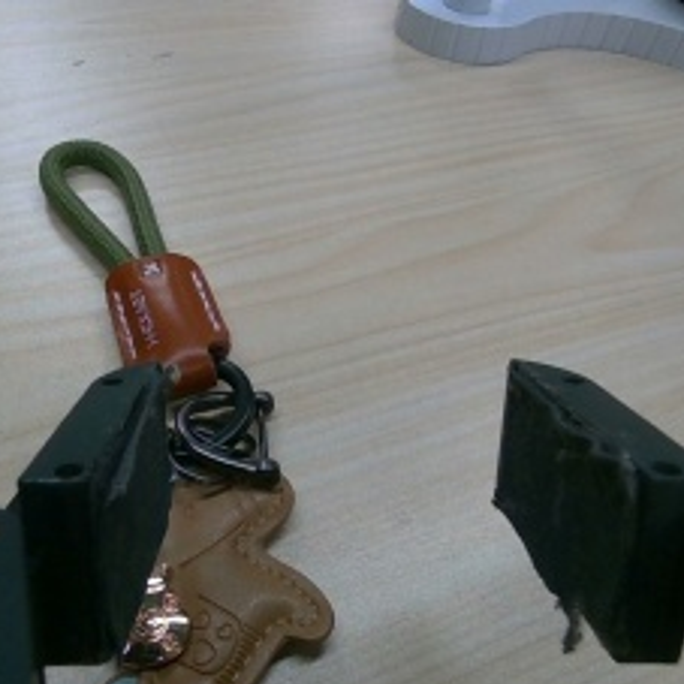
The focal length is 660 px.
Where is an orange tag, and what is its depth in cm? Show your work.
Location: (170, 326)
Endpoints: (120, 339), (218, 310)
Apparent size = sqrt((218 - 120)^2 + (339 - 310)^2) = 102 px
Real size ≈ 2.4 cm
Distance = focal length * real size / apparent size = 660 * 2.4 / 102 = 15.5 cm
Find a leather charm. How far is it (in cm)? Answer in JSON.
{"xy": [254, 607], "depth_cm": 11.6}
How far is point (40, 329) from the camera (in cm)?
16.1
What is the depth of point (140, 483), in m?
0.081
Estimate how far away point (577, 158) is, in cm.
23.4
